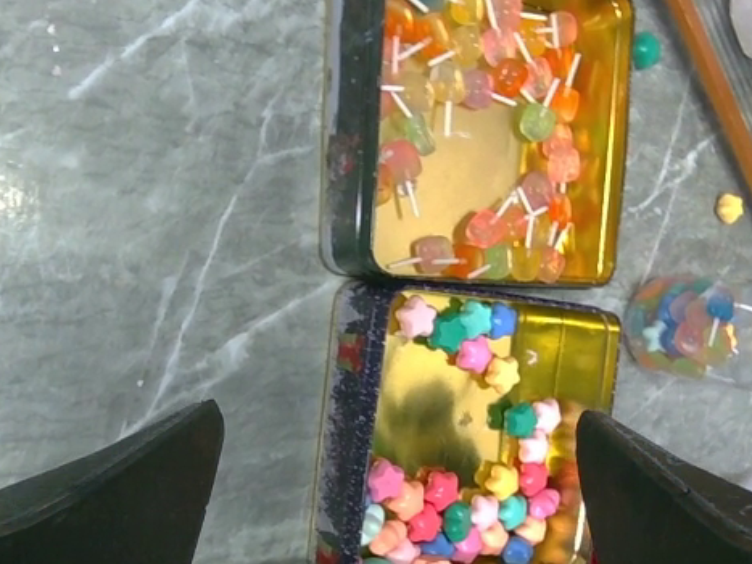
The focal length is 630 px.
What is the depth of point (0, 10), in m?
0.25
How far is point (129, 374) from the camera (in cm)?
28.9
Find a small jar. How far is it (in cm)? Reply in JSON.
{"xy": [751, 334], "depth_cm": 40.9}
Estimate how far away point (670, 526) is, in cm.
9.2
